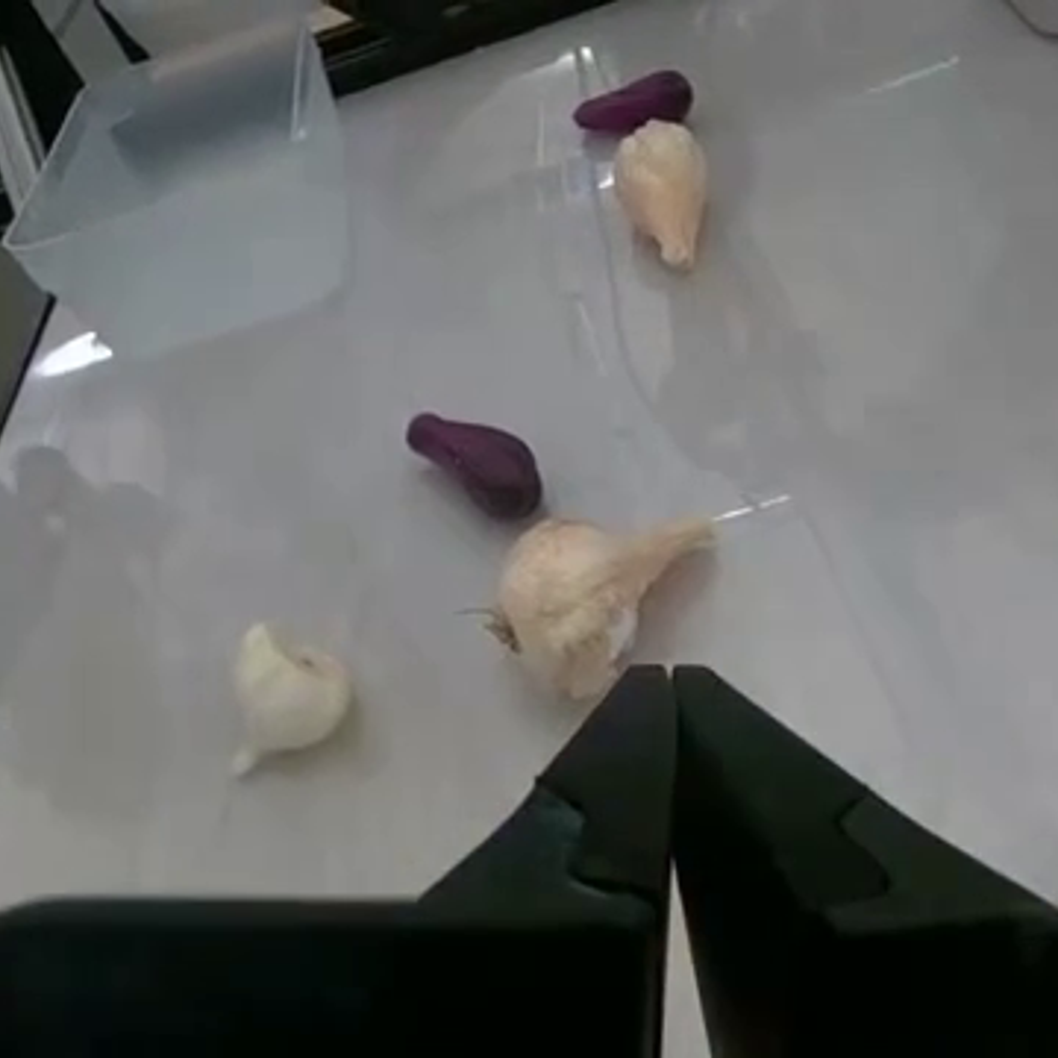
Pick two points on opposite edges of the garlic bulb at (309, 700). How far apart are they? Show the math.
True size ≈ 2.9 cm
Edge pixels: (239, 700), (351, 700)
Size in the image = 351 - 239 = 112 px
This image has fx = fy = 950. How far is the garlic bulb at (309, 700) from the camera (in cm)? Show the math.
Distance = focal length * true size / size in the image = 950 * 2.9 / 112 = 24.6 cm
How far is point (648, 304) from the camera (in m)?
0.360
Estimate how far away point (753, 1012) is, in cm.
7.2
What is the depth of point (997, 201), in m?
0.347
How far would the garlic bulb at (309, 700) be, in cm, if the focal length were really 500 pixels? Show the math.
Distance = focal length * true size / size in the image = 500 * 2.9 / 112 = 12.9 cm
